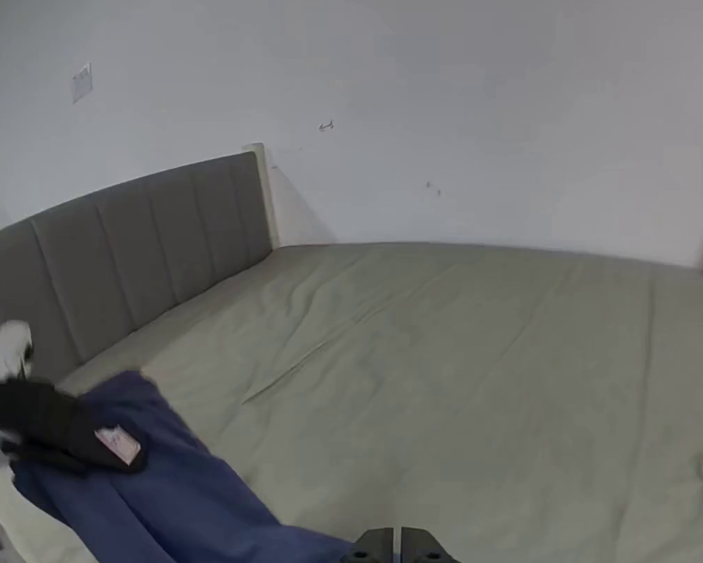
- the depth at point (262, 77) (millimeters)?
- About 1264 mm.
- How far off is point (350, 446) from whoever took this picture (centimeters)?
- Its depth is about 42.0 cm.
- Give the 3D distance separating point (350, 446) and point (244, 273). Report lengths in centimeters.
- Estimated: 84.4 cm.
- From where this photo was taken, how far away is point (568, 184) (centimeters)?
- The camera is 98.2 cm from point (568, 184).
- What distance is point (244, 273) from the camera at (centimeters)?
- Roughly 117.3 cm from the viewpoint.
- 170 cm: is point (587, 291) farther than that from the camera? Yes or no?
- No.
